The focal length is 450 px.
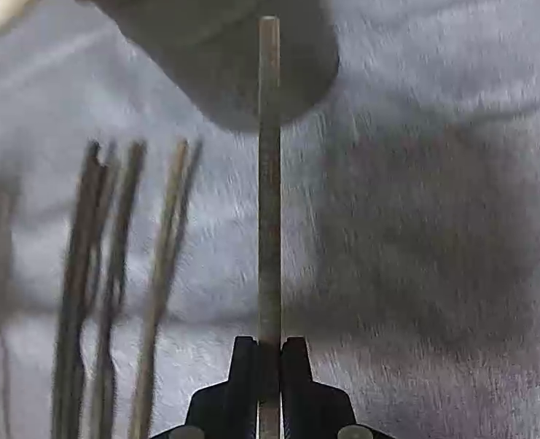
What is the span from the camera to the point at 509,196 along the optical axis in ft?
0.492

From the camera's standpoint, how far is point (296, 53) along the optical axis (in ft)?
0.546

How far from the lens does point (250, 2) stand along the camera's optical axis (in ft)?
0.444

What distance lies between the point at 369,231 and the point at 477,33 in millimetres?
107

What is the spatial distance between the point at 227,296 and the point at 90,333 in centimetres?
7.7

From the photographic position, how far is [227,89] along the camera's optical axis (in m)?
0.169

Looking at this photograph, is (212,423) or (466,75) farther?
(466,75)

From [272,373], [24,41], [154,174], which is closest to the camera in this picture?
[272,373]

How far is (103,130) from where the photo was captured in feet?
0.810

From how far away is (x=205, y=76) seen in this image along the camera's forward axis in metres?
0.163

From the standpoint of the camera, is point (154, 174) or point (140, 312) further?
point (154, 174)

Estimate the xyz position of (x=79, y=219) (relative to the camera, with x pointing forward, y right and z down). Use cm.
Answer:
(21.9, -9.9, -0.1)

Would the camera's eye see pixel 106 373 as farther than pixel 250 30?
Yes

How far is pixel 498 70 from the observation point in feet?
0.548

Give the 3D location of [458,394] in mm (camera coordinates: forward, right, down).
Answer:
(135, 64, 59)

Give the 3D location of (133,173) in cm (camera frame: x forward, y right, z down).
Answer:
(22.0, -6.9, -2.4)

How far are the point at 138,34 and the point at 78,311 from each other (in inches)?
5.38

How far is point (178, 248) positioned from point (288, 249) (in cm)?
5.3

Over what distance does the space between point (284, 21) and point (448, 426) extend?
15.3 cm

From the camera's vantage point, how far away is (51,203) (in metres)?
0.246

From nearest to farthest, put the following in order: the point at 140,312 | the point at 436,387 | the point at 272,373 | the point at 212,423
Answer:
the point at 212,423 → the point at 272,373 → the point at 436,387 → the point at 140,312

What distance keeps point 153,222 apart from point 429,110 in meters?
0.135

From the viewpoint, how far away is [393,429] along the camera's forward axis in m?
0.139
